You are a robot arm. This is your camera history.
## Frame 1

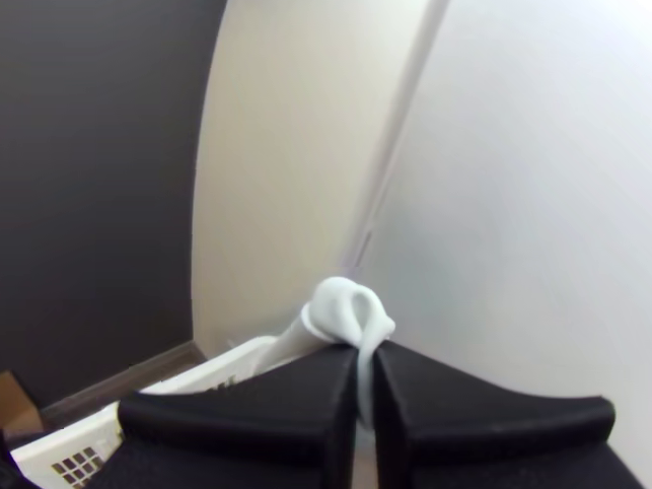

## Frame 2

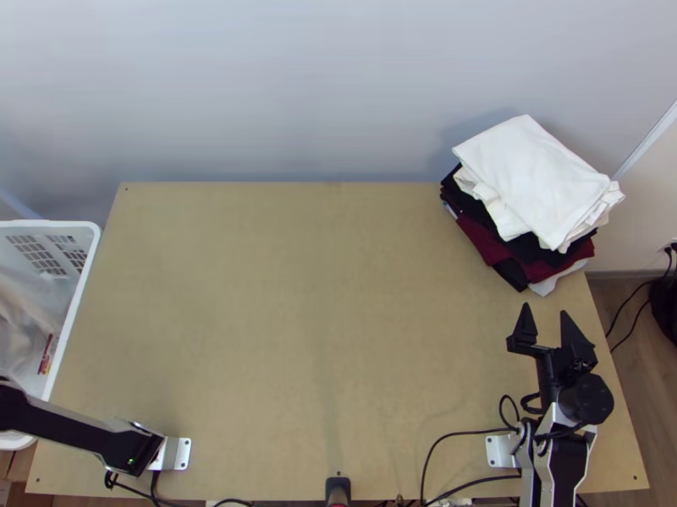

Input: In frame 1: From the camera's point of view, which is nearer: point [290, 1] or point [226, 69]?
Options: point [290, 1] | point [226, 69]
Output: point [290, 1]
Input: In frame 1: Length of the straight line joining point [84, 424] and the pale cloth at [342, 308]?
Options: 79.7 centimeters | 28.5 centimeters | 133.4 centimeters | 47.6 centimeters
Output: 47.6 centimeters
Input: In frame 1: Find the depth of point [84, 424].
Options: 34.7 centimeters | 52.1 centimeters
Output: 34.7 centimeters
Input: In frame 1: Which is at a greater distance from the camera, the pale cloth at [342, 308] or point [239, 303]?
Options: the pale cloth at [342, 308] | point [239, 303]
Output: point [239, 303]
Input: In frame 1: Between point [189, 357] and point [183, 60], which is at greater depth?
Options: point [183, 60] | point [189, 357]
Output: point [189, 357]
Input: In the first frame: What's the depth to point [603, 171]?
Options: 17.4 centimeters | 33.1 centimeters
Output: 33.1 centimeters
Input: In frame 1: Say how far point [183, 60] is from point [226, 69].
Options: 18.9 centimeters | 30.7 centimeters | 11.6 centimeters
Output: 11.6 centimeters
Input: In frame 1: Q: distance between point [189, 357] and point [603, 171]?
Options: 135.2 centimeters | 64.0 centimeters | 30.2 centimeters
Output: 135.2 centimeters
